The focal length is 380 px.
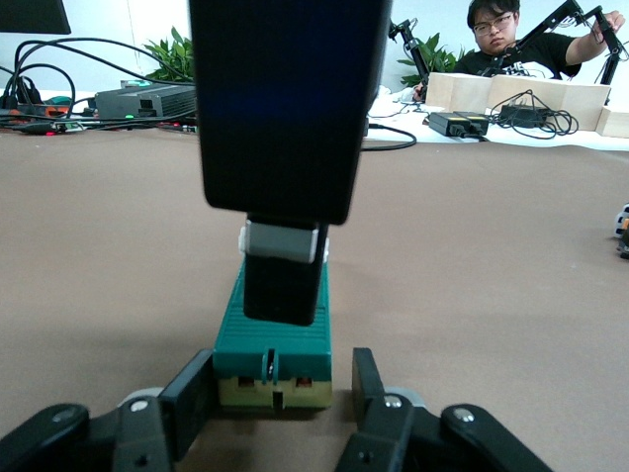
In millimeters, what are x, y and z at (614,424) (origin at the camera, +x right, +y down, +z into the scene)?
(115, 72, 144)

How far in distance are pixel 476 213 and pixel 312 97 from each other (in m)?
0.30

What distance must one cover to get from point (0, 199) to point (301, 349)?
353mm

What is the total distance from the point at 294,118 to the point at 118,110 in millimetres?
722

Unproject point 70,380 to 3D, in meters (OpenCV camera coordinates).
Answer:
(-0.102, 0.060, 0.159)

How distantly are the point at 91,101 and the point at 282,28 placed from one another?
884 mm

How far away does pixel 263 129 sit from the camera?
8.2 cm

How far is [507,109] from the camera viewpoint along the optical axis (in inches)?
34.11

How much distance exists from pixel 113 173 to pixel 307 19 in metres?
0.41

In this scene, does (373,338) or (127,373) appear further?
(373,338)

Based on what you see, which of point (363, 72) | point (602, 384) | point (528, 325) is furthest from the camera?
point (528, 325)

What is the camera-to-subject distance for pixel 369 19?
0.07 meters

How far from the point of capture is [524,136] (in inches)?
28.57

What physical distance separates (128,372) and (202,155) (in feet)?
0.40

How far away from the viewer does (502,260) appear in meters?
0.26

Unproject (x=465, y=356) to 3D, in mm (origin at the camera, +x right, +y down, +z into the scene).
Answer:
(70, 56, 176)

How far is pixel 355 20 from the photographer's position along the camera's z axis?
7.0 centimetres

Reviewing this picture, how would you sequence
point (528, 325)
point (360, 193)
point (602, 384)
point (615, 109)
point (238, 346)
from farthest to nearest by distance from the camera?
point (615, 109) > point (360, 193) > point (528, 325) > point (602, 384) > point (238, 346)

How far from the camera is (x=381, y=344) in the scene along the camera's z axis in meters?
0.18

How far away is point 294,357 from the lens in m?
0.14

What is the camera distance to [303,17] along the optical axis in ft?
0.23

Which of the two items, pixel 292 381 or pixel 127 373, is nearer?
pixel 292 381

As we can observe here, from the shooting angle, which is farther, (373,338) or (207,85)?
(373,338)
